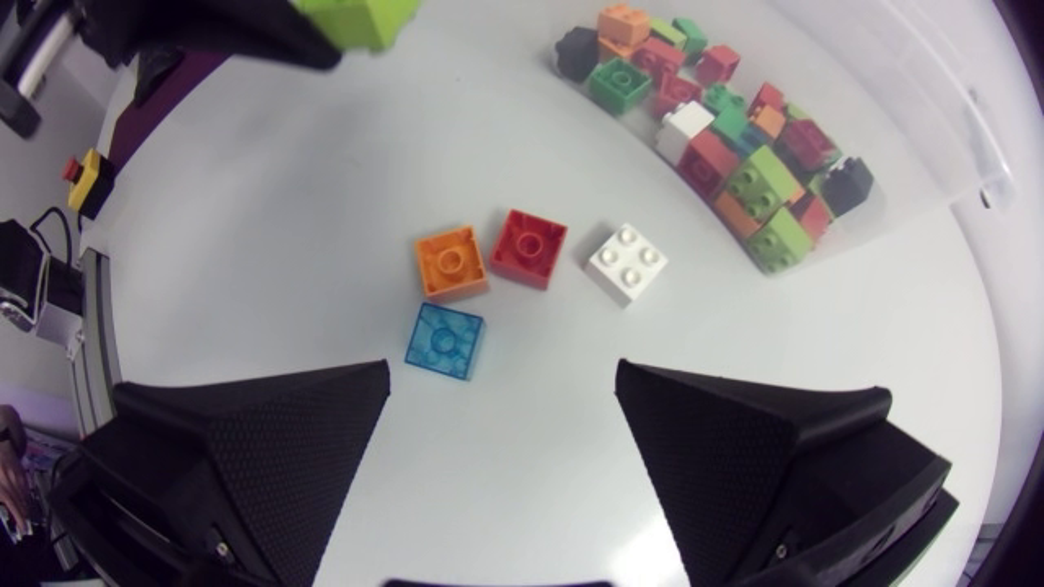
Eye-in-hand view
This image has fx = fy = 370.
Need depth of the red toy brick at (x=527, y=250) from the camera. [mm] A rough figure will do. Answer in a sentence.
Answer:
In this image, the depth of the red toy brick at (x=527, y=250) is roughly 199 mm.
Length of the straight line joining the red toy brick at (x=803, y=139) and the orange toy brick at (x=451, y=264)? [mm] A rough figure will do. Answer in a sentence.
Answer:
The estimated distance from the orange toy brick at (x=451, y=264) to the red toy brick at (x=803, y=139) is 186 mm.
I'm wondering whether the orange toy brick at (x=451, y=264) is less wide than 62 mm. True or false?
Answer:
true
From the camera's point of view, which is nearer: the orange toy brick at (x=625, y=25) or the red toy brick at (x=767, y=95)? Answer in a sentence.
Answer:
From the camera's viewpoint, the closer of the orange toy brick at (x=625, y=25) and the red toy brick at (x=767, y=95) is the red toy brick.
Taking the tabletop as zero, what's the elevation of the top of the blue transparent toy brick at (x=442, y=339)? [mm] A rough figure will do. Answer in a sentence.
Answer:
The top of the blue transparent toy brick at (x=442, y=339) is 21 mm above the tabletop.
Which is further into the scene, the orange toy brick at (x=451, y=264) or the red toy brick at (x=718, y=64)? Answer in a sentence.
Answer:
From the camera's viewpoint, the farther of the orange toy brick at (x=451, y=264) and the red toy brick at (x=718, y=64) is the orange toy brick.
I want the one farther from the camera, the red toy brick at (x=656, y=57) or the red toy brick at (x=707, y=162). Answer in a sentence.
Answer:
Between the red toy brick at (x=656, y=57) and the red toy brick at (x=707, y=162), the one lying at greater depth is the red toy brick at (x=707, y=162).
